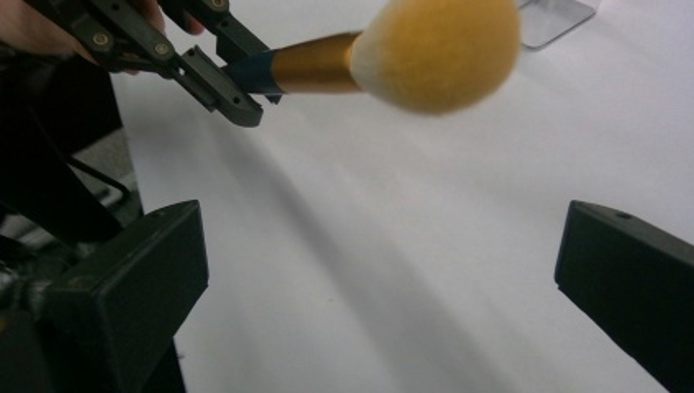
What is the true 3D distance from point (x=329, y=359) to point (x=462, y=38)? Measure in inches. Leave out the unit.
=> 6.1
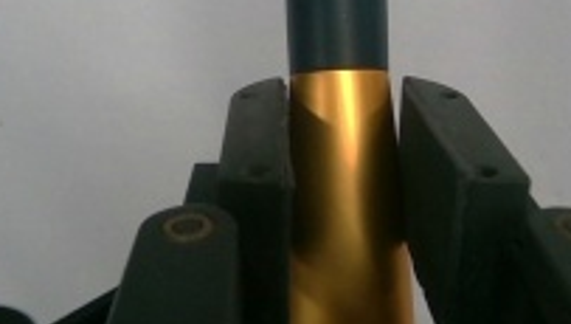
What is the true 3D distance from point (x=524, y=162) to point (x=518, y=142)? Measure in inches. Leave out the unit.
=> 0.2
